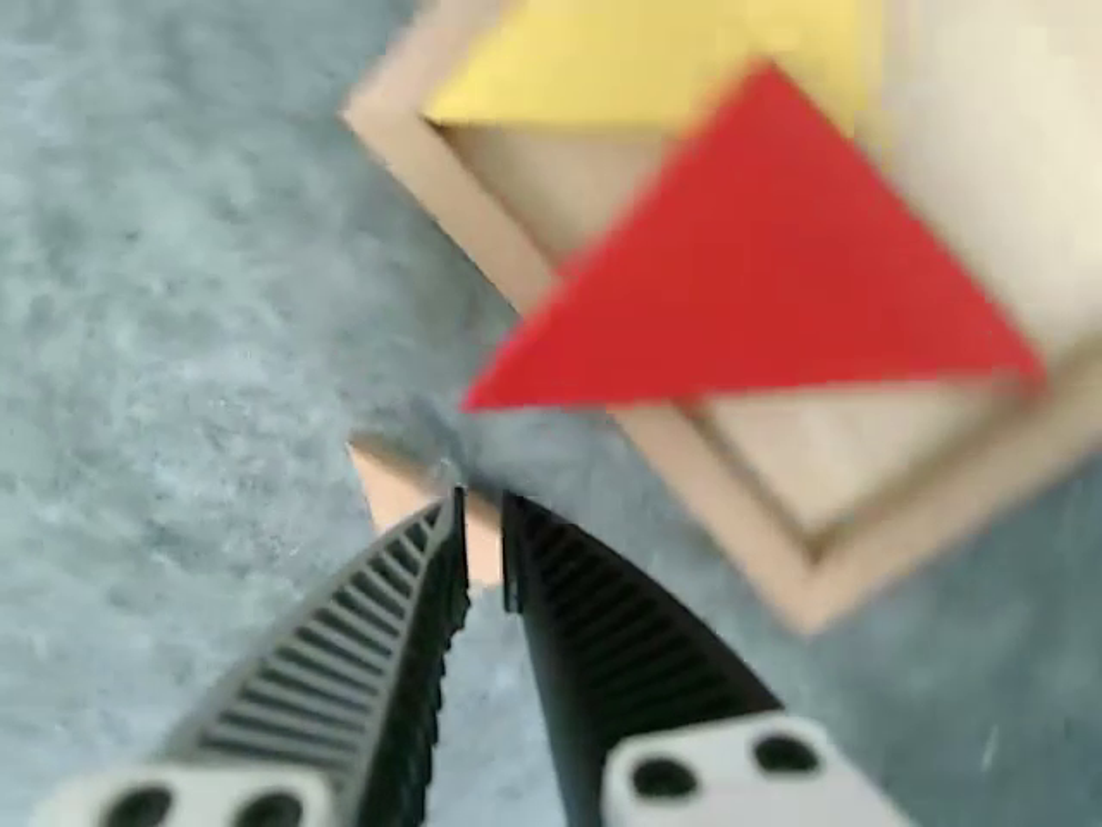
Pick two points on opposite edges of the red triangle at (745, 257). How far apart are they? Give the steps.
Real size: about 4.6 cm
Edge pixels: (735, 90), (754, 390)
Apparent size = sqrt((754 - 735)^2 + (390 - 90)^2) = 301 px
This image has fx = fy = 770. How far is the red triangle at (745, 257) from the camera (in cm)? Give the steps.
Depth = focal length * real size / apparent size = 770 * 4.6 / 301 = 11.8 cm
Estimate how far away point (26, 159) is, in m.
0.150
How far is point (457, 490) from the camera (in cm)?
12.5
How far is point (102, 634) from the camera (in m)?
0.179
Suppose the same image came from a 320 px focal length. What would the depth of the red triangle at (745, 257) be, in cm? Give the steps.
Depth = focal length * real size / apparent size = 320 * 4.6 / 301 = 4.9 cm
